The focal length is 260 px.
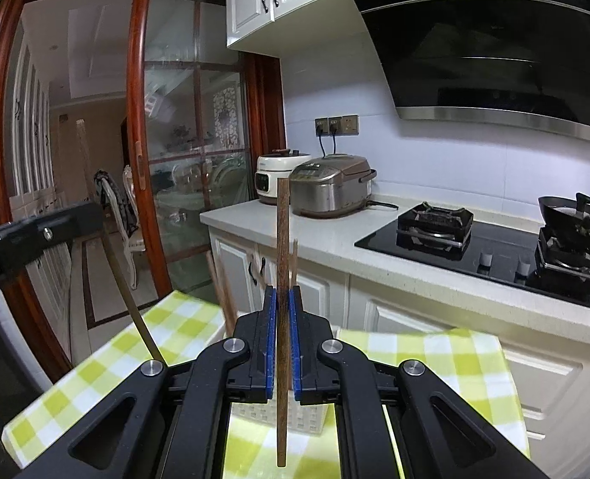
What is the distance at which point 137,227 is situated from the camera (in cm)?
215.1

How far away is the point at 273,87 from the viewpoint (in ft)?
4.413

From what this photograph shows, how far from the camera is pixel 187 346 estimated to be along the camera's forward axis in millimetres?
468

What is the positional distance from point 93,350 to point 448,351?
1928 mm

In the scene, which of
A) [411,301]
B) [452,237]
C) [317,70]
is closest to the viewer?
[411,301]

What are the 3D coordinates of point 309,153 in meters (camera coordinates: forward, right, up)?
(1.374, 0.080, 0.467)

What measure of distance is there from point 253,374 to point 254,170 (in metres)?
1.514

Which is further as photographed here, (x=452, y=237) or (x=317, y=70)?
(x=317, y=70)

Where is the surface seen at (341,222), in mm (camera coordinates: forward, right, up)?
(897, 162, 57)

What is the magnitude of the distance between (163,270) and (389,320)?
41.81 inches

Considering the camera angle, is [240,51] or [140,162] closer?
[140,162]

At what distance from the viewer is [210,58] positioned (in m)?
1.128

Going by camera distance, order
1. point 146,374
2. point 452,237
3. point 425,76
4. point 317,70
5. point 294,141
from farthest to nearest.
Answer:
1. point 294,141
2. point 317,70
3. point 425,76
4. point 452,237
5. point 146,374

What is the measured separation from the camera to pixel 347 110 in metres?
1.126

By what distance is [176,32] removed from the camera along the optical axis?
93.6 cm

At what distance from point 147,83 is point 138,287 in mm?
1834

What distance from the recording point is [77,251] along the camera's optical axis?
119.74 inches

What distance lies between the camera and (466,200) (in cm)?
87.1

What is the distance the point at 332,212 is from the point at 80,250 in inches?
160.77

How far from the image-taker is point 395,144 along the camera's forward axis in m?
1.023

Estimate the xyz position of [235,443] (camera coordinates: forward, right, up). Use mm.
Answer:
(274, -77, -284)

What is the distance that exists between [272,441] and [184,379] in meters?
0.317

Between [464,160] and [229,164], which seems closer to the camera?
[464,160]
